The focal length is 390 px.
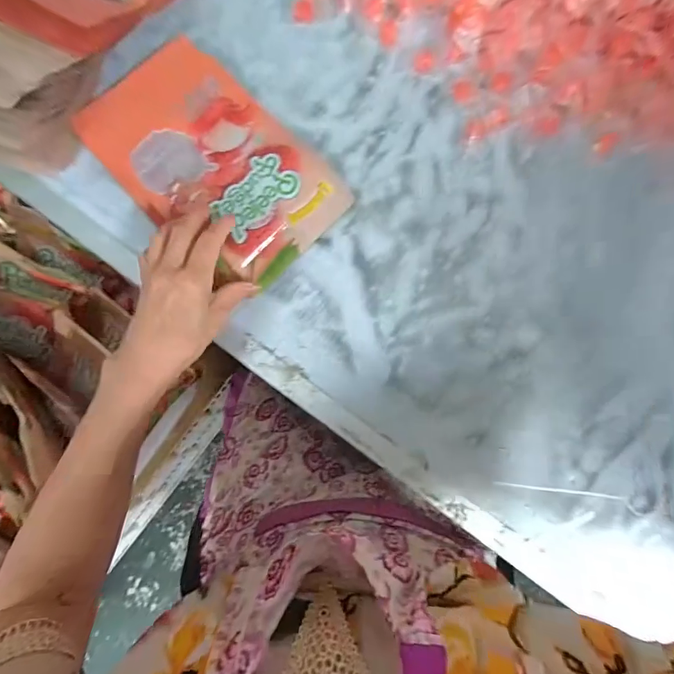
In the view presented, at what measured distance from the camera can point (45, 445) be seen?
42.2 cm

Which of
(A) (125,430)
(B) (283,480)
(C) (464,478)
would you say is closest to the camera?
(A) (125,430)

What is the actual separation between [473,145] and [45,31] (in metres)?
0.424

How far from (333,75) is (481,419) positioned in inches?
16.03

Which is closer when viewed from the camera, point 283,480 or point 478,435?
point 478,435

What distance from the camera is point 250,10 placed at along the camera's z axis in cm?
44.2

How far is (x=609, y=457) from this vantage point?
1.245ft

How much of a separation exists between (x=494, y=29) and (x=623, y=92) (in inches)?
5.99

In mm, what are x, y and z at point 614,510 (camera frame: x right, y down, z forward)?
(268, 168, 373)

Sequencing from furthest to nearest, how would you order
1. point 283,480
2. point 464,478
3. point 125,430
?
point 283,480, point 464,478, point 125,430

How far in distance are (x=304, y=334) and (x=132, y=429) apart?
17.6 centimetres

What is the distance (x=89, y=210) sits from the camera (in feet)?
1.358

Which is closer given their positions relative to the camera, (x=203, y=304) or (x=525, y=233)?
(x=203, y=304)

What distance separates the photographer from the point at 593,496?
0.372 metres

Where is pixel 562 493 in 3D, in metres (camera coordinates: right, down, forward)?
(0.219, 0.152, 0.374)

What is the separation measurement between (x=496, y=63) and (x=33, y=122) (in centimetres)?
48.0

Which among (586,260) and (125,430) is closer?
(125,430)

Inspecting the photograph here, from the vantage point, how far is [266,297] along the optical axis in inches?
15.75

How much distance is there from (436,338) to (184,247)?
25.6 cm

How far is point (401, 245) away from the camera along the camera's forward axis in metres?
0.408

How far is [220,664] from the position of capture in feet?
0.729

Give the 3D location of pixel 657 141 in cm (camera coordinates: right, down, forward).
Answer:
(32.9, -20.1, 39.6)

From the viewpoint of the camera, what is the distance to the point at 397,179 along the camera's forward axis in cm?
42.0
